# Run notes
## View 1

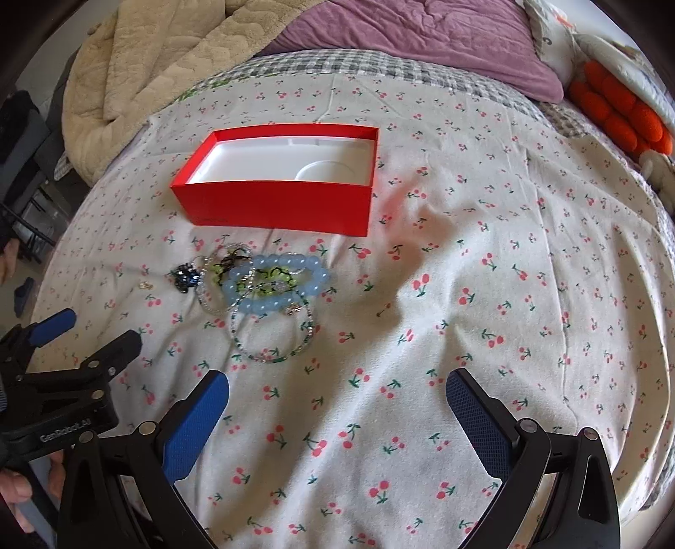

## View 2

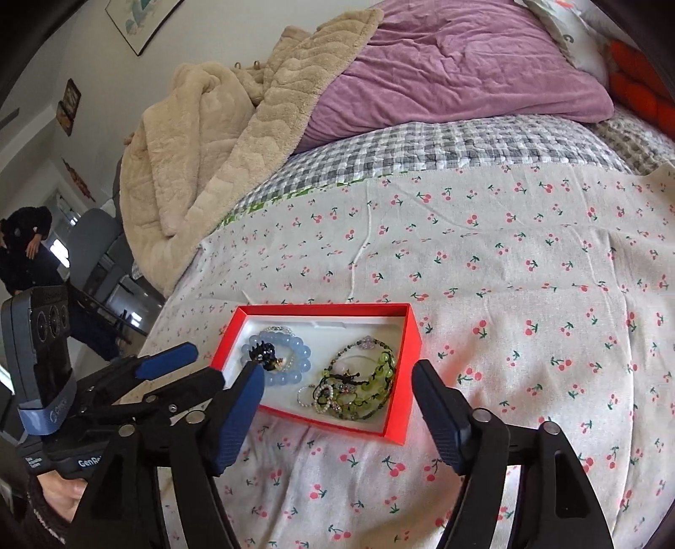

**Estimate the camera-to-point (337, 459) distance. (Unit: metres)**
Estimated at 0.18 meters.

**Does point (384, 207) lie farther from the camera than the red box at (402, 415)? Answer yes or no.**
yes

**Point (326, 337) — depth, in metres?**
Looks like 0.22 meters.

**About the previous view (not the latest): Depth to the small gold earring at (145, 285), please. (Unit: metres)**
I'd say 0.20 meters.

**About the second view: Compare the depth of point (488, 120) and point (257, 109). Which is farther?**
The more distant is point (257, 109).

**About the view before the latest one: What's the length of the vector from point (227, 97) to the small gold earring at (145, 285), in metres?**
The distance is about 0.35 meters.

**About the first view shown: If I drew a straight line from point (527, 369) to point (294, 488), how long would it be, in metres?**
0.19 meters

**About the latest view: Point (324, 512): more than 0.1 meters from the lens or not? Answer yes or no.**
yes

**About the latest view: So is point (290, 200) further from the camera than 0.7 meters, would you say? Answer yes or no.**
no

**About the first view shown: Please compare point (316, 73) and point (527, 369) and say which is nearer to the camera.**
Closer: point (527, 369)

